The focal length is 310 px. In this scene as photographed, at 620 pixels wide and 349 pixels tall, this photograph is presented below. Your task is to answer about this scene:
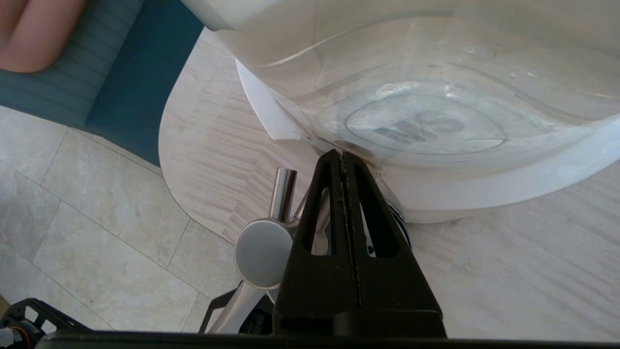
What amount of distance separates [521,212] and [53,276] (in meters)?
2.039

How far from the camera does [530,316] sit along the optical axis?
0.297m

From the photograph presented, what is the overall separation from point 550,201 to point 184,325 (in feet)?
4.473

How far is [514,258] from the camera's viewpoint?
1.016 ft

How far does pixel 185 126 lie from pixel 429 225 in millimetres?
366

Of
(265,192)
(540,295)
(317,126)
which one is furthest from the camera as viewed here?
(265,192)

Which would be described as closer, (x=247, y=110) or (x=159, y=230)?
(x=247, y=110)

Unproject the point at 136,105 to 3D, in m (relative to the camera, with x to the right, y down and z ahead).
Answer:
(-0.509, -0.201, 0.899)

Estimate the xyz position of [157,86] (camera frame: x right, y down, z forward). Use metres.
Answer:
(-0.440, -0.252, 0.883)

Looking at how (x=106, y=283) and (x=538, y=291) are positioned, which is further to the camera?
(x=106, y=283)

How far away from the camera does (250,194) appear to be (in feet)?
1.345

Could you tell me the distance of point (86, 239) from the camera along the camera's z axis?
1.529 m

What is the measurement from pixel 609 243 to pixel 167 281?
143.2 cm

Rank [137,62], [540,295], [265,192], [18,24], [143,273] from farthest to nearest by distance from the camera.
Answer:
[143,273] → [137,62] → [18,24] → [265,192] → [540,295]

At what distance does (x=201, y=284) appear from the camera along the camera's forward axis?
4.181ft

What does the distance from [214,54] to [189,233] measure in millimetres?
1039

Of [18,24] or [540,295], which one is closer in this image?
[540,295]

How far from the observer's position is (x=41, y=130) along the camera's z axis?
5.830ft

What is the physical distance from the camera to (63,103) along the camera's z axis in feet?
3.013

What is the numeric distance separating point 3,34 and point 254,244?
3.354 ft

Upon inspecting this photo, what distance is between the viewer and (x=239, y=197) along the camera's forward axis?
416 mm

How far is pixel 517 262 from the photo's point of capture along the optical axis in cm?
30.8

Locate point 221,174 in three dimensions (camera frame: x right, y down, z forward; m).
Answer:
(-0.125, 0.000, 0.432)
